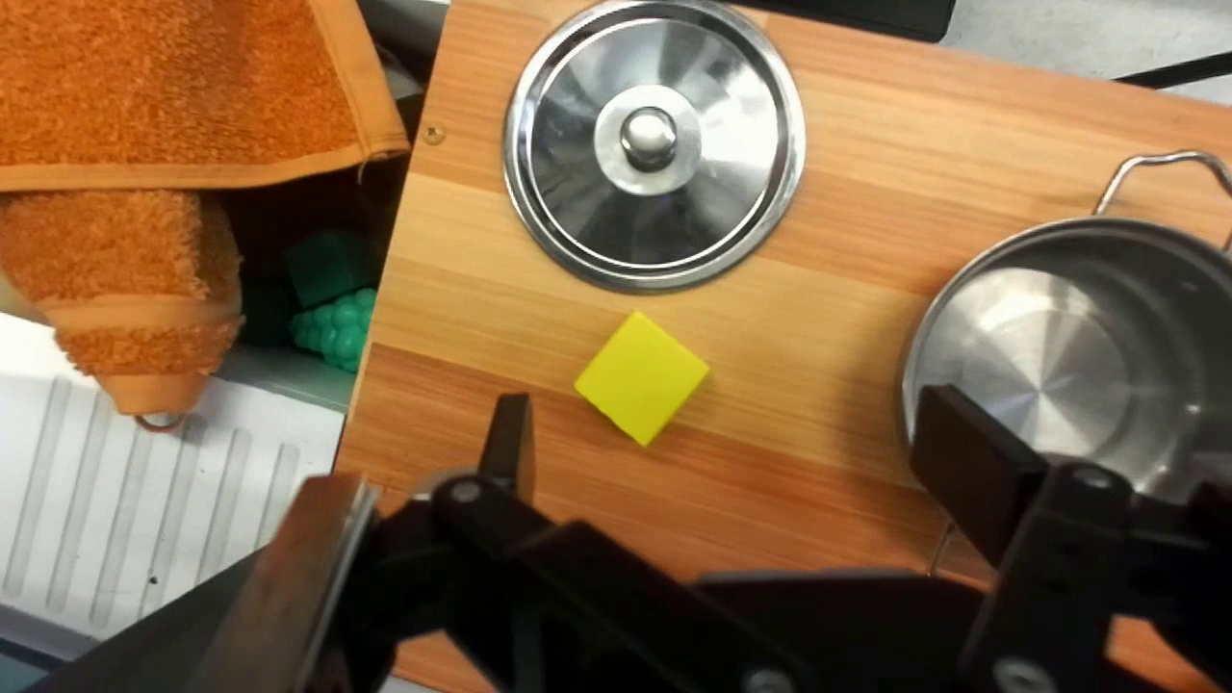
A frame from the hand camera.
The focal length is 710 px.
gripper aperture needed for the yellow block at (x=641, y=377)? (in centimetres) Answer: 3.3
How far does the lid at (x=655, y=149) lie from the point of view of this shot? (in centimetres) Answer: 25.0
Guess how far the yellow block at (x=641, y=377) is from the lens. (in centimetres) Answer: 23.6
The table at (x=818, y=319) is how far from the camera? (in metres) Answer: 0.254
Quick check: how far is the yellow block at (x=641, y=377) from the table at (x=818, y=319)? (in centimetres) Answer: 7.0
